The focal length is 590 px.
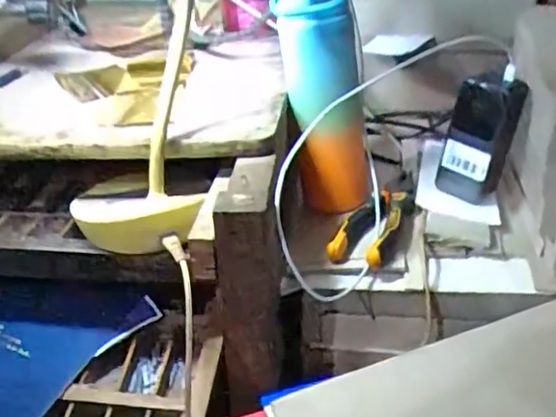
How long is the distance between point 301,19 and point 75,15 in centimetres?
48.7

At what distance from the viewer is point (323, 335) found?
0.57 m

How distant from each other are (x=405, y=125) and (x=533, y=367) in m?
0.47

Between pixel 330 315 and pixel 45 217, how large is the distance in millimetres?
311

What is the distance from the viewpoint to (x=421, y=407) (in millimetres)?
413

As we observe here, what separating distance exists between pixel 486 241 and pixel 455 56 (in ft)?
1.08

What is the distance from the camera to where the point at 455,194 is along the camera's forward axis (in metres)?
0.65

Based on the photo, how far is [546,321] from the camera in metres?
0.48

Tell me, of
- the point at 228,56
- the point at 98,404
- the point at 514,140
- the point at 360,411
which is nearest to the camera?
the point at 360,411

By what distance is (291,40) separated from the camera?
1.916 ft

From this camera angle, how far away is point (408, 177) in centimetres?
68.4

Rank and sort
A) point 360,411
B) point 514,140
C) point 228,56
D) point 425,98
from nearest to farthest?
point 360,411 → point 514,140 → point 228,56 → point 425,98

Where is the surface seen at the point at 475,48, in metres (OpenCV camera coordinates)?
(0.263, -0.213, 0.787)

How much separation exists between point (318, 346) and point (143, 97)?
1.052ft

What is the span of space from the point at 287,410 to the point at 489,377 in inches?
5.82

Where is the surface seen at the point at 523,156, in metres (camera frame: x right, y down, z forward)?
(0.258, -0.054, 0.621)

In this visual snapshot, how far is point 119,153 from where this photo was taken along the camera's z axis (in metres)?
0.54

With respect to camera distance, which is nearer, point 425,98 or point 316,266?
point 316,266

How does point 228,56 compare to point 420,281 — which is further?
point 228,56

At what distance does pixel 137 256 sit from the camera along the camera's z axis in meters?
0.54

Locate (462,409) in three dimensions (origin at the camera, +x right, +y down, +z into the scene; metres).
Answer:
(0.128, 0.139, 0.409)

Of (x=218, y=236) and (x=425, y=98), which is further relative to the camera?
(x=425, y=98)

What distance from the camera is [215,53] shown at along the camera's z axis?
2.469ft
